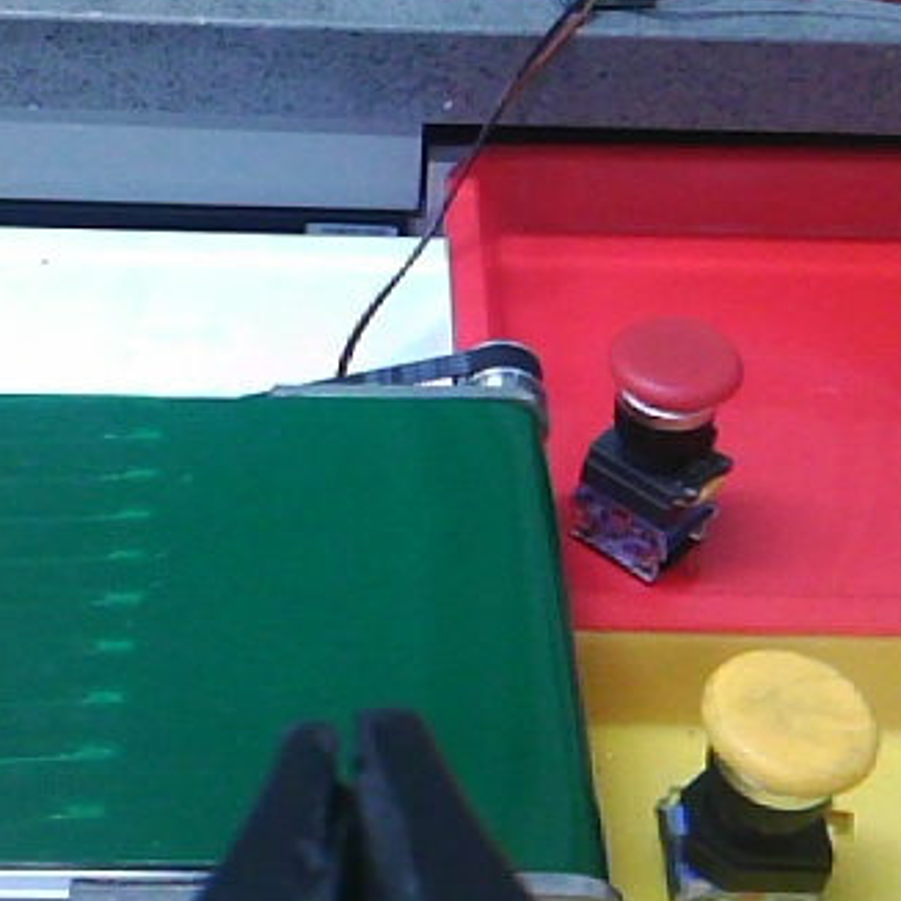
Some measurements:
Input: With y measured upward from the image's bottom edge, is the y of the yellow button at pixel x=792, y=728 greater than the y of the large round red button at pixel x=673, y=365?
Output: no
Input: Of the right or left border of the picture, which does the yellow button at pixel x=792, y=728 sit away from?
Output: left
